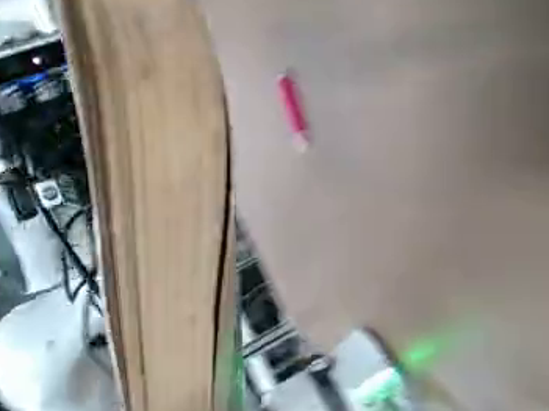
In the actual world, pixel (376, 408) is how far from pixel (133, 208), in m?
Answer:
1.08 m.
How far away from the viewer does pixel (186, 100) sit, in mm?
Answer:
101 mm.
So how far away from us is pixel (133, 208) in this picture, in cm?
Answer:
10 cm.
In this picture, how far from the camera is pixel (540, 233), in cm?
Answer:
57 cm.
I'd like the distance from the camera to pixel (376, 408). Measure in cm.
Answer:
109 cm.
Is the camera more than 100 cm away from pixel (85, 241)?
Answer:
No.
